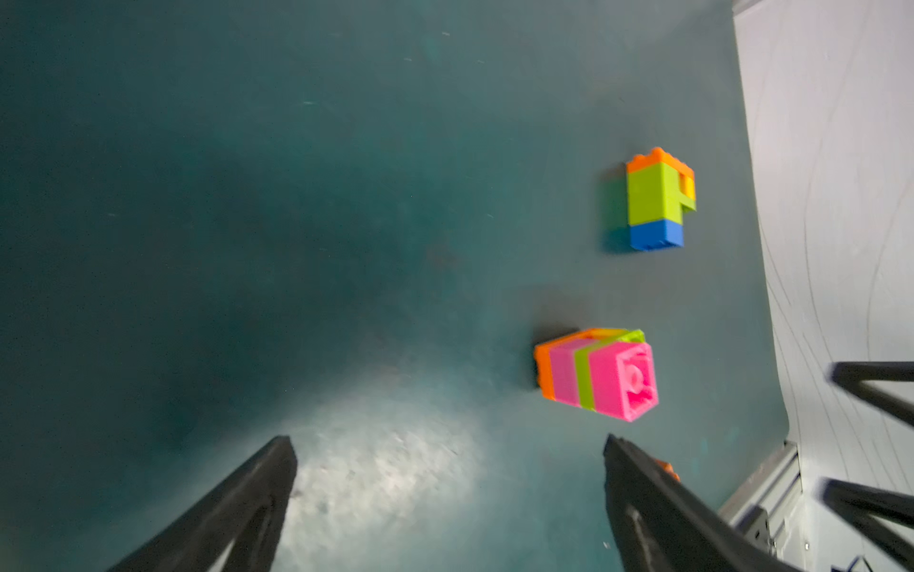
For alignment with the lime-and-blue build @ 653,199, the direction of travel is right.
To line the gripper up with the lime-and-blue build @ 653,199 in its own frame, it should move 17.3 centimetres to the right and 2.1 centimetres up.
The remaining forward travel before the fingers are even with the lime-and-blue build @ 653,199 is 21.1 centimetres.
